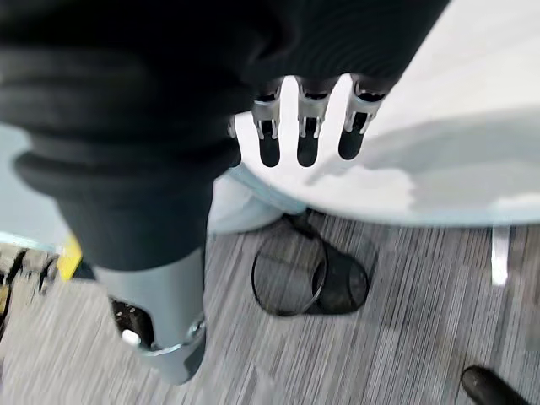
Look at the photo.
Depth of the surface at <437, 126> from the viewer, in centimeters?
15.0cm.
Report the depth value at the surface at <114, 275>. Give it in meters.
It's 0.062m away.
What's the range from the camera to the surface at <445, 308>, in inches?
About 23.2in from the camera.
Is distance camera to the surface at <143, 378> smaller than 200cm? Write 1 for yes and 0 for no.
1
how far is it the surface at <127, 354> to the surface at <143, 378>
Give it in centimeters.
About 19.9cm apart.
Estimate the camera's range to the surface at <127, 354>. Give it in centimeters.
That's 126.8cm.
